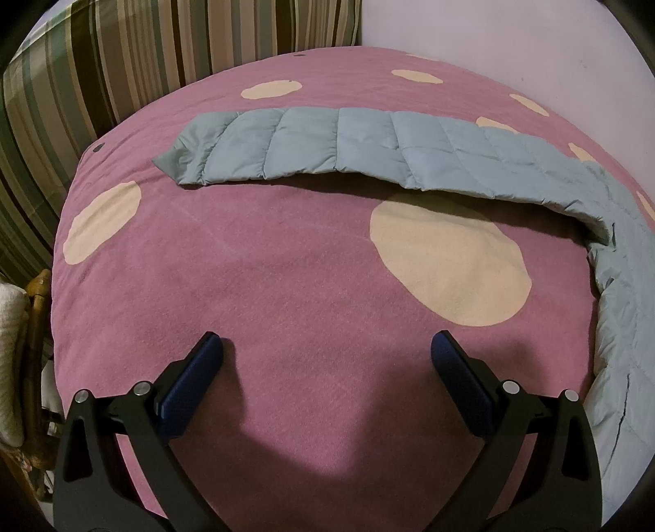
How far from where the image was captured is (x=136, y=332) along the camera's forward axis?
4.05 inches

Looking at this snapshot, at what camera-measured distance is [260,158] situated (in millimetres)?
174

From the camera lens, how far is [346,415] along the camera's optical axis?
8.9cm

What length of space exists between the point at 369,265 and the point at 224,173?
0.126 meters

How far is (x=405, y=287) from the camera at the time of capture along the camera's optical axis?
125 millimetres

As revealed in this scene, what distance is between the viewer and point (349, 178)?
0.174 m

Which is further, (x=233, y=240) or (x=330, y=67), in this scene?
(x=330, y=67)

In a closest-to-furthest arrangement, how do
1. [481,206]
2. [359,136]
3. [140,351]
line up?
[140,351], [481,206], [359,136]

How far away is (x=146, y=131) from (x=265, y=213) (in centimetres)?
32.6

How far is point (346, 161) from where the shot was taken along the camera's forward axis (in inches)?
6.30

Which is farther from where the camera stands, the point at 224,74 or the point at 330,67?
the point at 224,74

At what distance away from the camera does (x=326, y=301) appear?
120mm

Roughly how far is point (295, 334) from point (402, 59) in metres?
0.742

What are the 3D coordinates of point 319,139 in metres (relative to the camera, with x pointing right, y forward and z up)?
(-0.006, 0.179, 0.097)

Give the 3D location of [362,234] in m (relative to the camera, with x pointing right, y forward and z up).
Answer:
(0.020, 0.146, 0.017)

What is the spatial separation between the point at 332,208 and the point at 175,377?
128 mm

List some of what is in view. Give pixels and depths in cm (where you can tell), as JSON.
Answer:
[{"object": "pink spotted bed cover", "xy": [265, 286], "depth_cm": 12.4}, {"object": "pale blue quilted jacket", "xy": [368, 143], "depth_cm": 17.9}, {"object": "pale wall", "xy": [511, 41]}, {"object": "wicker chair", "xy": [33, 368]}]

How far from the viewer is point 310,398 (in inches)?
3.68
